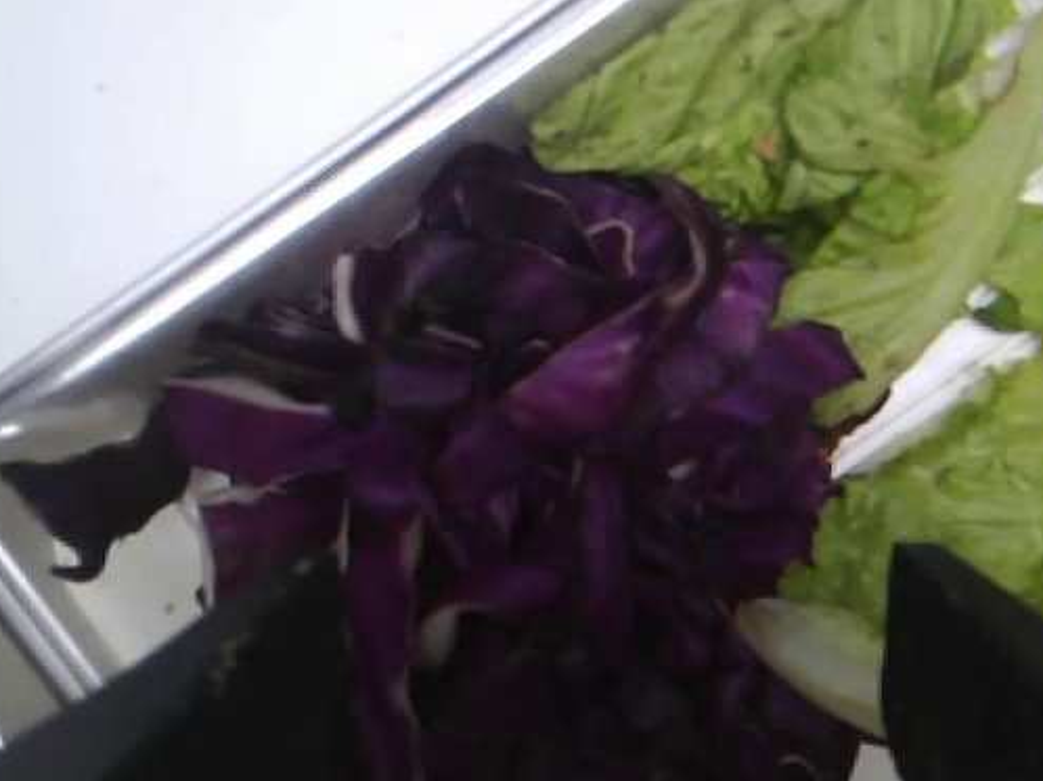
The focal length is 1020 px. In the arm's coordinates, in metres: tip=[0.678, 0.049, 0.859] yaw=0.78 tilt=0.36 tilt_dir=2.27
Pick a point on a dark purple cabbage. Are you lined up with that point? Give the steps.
Dark purple cabbage: pixel (585, 558)
Where the gripper would land: (604, 555)
Gap right in the picture ≈ -0.003 m
Gap up in the picture ≈ 0.000 m
Picture right, in the arm's axes = (cos(yaw), sin(yaw)) = (cos(0.78), sin(0.78)) = (0.711, 0.703)
Picture up, in the arm's axes = (-sin(yaw), cos(yaw)) = (-0.703, 0.711)
Move = gap right × picture right + gap up × picture up = -0.003 × (0.711, 0.703) + 0.000 × (-0.703, 0.711) = (-0.002, -0.002) m
Goal = tip + move = (0.678, 0.049) + (-0.002, -0.002) = (0.676, 0.047) m
Distance to move = √((-0.002)² + (-0.002)²) = 0.003 m
Lined up (within 0.02 m)? 0.003 < 0.02, so yes
